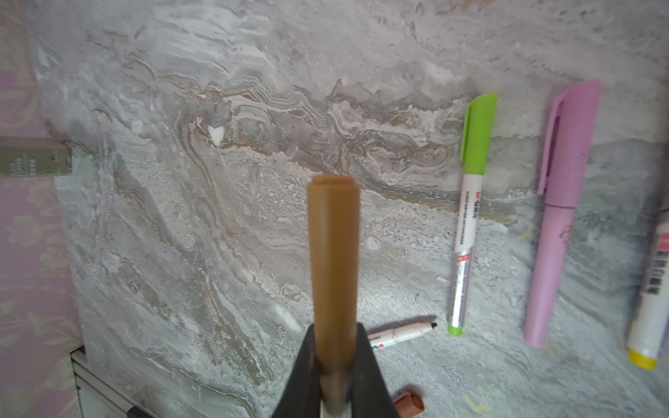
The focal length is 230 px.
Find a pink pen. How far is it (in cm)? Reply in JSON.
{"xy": [575, 109], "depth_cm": 11.5}
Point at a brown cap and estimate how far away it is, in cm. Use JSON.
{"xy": [407, 401], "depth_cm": 17.8}
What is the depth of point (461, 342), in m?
0.163
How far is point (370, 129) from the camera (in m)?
0.167
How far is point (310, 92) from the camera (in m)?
0.182
